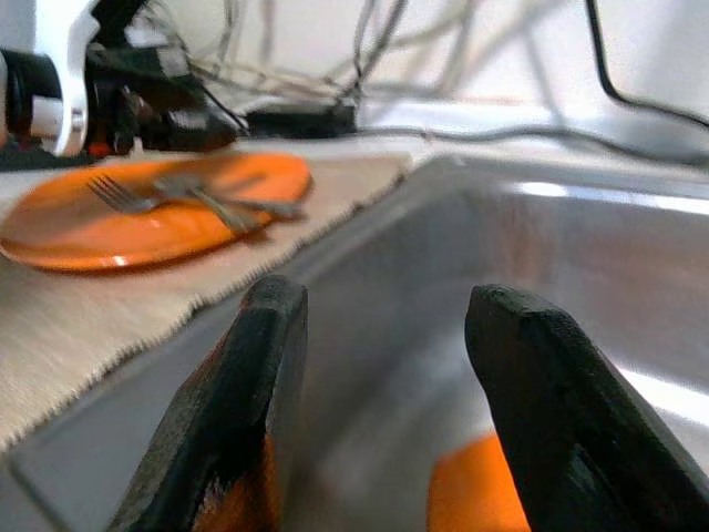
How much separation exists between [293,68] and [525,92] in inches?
11.67

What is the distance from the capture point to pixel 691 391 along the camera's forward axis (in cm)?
33.9

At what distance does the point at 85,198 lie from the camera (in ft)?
1.178

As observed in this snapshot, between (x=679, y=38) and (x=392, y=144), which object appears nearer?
(x=679, y=38)

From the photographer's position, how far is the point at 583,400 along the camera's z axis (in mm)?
63

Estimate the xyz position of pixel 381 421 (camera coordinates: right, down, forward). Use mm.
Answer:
(24, 124, 343)

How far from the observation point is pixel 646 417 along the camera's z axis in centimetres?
6.0

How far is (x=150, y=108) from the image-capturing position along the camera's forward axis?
29.3 cm

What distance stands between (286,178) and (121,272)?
0.499ft

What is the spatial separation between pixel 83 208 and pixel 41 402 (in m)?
0.214

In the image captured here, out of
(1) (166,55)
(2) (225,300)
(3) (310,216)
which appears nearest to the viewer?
(2) (225,300)

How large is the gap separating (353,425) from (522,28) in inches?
14.91

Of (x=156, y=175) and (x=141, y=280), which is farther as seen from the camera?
(x=156, y=175)

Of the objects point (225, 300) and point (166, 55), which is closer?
point (225, 300)

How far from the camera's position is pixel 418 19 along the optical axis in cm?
45.2

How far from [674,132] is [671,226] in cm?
10.5

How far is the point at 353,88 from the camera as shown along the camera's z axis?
1.704 feet

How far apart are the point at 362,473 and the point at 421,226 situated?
0.611 feet

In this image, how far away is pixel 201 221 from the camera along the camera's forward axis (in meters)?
0.312

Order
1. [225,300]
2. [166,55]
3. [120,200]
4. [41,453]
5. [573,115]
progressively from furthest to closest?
[166,55] > [573,115] > [120,200] > [225,300] > [41,453]

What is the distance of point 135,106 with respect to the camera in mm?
282

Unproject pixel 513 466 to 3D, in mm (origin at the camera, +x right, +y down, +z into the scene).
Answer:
(30, 38, 81)

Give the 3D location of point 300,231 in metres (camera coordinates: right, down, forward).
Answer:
(-0.032, -0.019, 0.288)
